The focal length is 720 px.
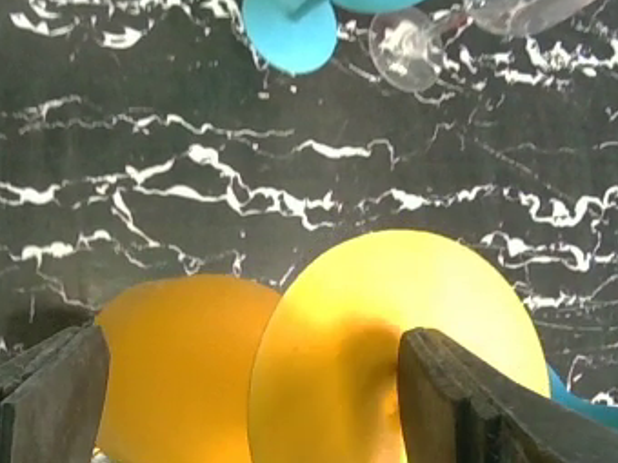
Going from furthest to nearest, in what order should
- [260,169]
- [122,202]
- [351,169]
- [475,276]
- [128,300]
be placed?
[351,169] → [260,169] → [122,202] → [128,300] → [475,276]

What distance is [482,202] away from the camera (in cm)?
57.0

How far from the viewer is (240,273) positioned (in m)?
0.464

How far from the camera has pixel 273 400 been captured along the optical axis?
134 mm

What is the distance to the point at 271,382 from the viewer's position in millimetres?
134

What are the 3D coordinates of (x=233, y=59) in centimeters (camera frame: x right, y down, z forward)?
(-5.1, -11.6, 48.3)

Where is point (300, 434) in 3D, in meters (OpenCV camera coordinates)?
(-0.002, 0.039, 0.136)

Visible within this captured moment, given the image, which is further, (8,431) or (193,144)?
(193,144)

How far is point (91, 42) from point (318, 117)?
16.1 cm

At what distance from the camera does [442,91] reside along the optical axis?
1.859 feet

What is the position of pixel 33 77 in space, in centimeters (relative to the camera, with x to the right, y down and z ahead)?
(-16.3, -9.1, 41.9)

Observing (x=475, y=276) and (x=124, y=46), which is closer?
(x=475, y=276)

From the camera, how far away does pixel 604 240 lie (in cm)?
63.1

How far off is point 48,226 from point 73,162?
4.1 cm

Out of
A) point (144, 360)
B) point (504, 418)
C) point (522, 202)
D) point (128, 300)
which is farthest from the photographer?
point (522, 202)

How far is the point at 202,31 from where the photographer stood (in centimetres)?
47.5

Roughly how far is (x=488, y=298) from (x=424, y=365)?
44mm

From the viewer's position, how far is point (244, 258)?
46.7cm

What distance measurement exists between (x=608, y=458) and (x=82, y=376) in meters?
0.089

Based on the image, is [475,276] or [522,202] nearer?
[475,276]

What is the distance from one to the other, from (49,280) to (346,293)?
30.7 centimetres

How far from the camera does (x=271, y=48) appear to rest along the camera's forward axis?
0.496 m

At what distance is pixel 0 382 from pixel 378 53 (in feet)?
1.556
